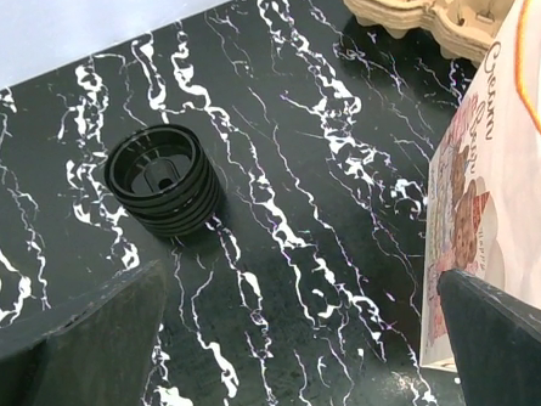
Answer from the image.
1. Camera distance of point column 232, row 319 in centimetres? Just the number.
45.1
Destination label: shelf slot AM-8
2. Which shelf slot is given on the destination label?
The destination label gives shelf slot AM-8.
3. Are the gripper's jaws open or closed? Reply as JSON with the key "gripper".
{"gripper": "open"}
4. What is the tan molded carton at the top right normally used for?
It looks like an egg carton, which is normally used to hold and protect eggs.
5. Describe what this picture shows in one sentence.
Two dark gripper jaws reach over a black marble-patterned surface with a ribbed black cylindrical part, a printed paper package and a piece of tan molded carton on it.
